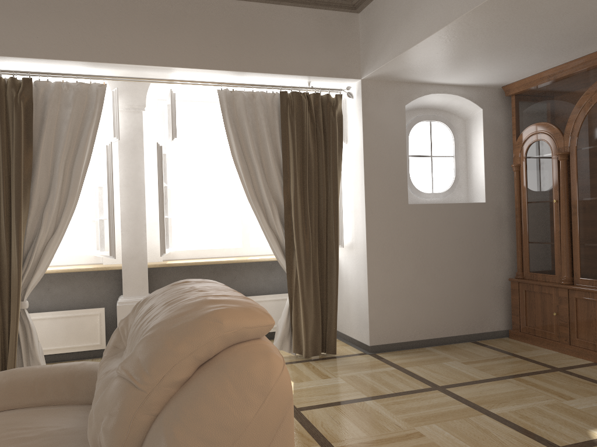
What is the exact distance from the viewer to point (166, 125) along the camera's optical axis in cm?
476

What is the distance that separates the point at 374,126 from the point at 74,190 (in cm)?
243

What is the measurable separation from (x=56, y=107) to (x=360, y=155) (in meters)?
2.38

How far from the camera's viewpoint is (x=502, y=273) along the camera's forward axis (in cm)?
477

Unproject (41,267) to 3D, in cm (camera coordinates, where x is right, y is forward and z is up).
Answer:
(-184, 370, -32)

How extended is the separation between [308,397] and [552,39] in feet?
9.47

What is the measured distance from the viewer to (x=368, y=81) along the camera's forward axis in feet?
14.3

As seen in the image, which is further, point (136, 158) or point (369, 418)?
point (136, 158)

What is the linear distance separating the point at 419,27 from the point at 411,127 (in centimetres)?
136

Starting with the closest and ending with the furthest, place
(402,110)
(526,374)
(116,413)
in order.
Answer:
(116,413)
(526,374)
(402,110)

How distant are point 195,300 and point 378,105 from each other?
3.26 meters

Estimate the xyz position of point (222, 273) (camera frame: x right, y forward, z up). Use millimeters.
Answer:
(-713, 4848, -467)

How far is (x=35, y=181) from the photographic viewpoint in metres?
3.68

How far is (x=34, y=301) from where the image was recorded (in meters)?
4.34

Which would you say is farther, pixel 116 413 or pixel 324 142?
pixel 324 142

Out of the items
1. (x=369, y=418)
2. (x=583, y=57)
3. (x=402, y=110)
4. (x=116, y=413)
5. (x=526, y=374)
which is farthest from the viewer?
(x=402, y=110)

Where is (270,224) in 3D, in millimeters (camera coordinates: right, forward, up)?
(-229, 4283, -7)

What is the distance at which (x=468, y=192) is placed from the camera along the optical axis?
16.2ft

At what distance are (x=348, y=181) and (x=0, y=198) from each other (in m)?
2.73

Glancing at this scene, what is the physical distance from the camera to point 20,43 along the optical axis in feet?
11.5

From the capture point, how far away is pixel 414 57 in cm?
378

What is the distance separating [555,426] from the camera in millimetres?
2717

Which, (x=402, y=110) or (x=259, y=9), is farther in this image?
(x=402, y=110)
